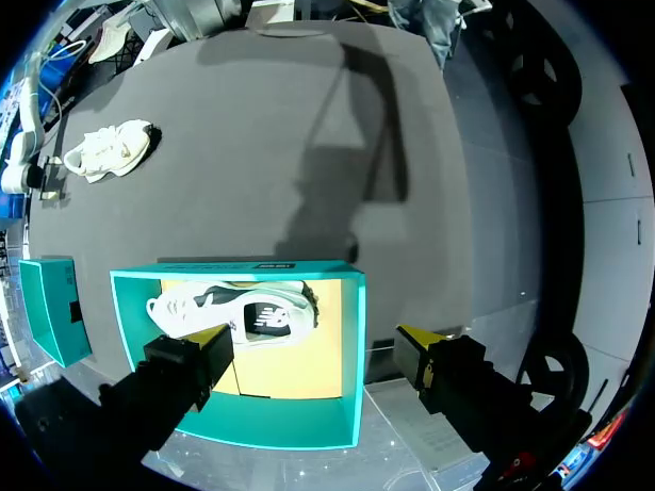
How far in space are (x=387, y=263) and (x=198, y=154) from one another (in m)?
0.414

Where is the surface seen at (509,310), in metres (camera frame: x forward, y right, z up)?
(1.253, 1.396, -0.491)

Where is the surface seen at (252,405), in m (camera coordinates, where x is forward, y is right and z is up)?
(0.345, -0.146, -0.315)

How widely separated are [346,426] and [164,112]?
74.6 cm

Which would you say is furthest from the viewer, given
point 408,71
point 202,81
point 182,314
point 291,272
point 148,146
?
point 408,71

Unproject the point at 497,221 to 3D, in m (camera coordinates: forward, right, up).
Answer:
(1.216, 1.167, 0.170)

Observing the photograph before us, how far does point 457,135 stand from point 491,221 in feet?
3.739

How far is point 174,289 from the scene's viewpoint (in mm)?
310

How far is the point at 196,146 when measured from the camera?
36.0cm

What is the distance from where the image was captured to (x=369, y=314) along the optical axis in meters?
0.394

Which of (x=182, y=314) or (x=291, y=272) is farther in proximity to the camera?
(x=182, y=314)

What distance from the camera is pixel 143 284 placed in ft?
1.002

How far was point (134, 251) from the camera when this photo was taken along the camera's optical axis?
0.353 m

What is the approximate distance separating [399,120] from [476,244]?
45.59 inches

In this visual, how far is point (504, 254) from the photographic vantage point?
1.225 meters

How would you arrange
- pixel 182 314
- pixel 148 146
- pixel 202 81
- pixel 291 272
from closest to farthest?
pixel 291 272, pixel 182 314, pixel 148 146, pixel 202 81

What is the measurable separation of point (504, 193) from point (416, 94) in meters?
1.360

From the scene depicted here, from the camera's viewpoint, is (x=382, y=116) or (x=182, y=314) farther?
(x=382, y=116)

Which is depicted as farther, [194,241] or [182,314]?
[194,241]

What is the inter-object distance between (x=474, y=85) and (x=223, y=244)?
208.2 centimetres

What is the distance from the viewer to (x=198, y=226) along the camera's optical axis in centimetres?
36.5

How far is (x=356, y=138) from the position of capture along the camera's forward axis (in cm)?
38.4

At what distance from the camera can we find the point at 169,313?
294 millimetres
